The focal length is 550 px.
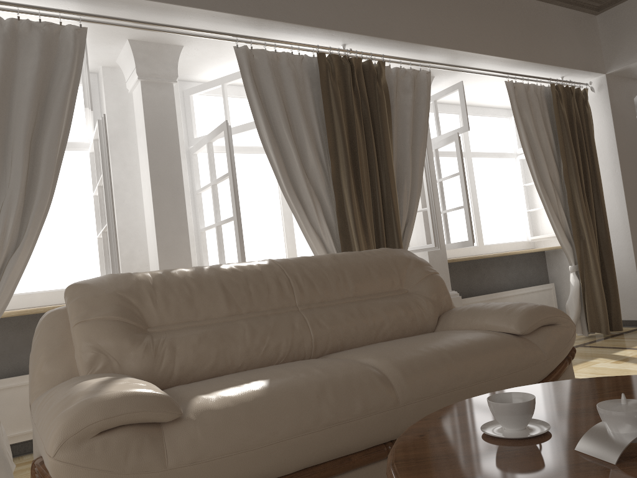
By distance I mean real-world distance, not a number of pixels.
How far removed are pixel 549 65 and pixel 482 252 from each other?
179 cm

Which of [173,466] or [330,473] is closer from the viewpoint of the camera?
[173,466]

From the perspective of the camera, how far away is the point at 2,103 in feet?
8.52

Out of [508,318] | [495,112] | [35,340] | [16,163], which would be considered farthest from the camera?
[495,112]

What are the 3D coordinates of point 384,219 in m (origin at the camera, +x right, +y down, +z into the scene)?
(0.44, -0.13, 3.66)

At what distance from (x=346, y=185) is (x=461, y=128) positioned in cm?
159

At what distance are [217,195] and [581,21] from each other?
368 centimetres

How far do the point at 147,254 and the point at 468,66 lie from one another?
112 inches

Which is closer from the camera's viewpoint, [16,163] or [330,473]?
[330,473]

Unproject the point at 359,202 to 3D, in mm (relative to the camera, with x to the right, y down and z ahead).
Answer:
(263, -231, 3503)

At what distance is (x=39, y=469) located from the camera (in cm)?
154

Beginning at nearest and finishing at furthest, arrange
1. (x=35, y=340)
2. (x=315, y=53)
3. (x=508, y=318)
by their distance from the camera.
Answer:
(x=35, y=340), (x=508, y=318), (x=315, y=53)

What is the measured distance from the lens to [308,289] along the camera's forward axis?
2456 millimetres

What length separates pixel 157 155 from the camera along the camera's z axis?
10.9 feet

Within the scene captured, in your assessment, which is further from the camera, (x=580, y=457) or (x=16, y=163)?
(x=16, y=163)

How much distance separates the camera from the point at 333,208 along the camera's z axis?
3536 mm

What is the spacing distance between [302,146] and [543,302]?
10.7ft

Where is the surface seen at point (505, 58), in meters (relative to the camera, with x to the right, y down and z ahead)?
(1.46, -1.41, 4.32)

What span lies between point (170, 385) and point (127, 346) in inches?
8.5

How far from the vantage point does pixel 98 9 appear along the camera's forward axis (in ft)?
9.42

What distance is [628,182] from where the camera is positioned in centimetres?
501

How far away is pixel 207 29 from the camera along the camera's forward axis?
3237 millimetres

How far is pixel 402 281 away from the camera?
276 centimetres
